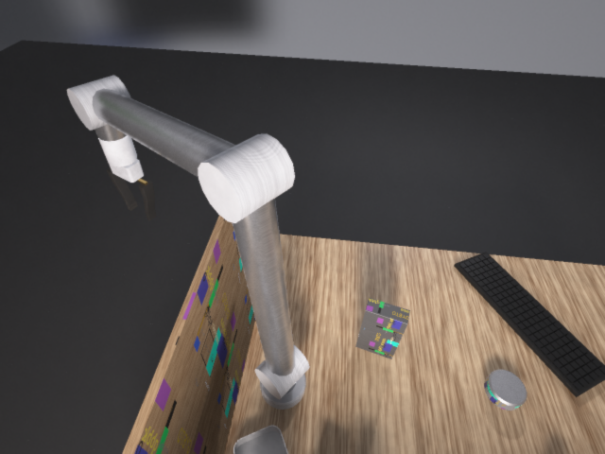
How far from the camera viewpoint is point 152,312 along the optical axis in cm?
190.4

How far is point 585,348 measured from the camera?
0.924 m

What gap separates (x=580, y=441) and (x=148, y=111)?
1.109 m

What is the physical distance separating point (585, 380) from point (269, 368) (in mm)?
774

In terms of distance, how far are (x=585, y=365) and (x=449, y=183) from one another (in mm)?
2015

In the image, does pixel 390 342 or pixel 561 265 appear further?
pixel 561 265

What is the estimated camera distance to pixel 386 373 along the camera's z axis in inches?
34.75

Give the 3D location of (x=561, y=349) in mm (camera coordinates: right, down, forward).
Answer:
(672, 317, 918)

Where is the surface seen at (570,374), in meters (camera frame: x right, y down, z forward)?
(0.660, 0.362, 0.873)

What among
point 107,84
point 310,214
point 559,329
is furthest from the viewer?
point 310,214

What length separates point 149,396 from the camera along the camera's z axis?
0.658 meters

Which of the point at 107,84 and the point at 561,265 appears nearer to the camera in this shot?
the point at 107,84

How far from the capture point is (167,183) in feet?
8.786

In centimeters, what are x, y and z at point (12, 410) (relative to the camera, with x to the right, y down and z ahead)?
(-126.8, 80.4, 155.1)

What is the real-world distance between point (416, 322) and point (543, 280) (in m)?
0.451

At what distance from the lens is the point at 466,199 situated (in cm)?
261.5

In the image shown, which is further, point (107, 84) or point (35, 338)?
point (35, 338)

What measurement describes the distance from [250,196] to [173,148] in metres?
0.168

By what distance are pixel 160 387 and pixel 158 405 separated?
3.4 centimetres

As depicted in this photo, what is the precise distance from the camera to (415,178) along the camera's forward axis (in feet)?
9.118

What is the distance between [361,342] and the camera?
90.4 centimetres

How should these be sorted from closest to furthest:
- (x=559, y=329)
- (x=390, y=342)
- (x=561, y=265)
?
(x=390, y=342), (x=559, y=329), (x=561, y=265)

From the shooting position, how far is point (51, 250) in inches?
86.40
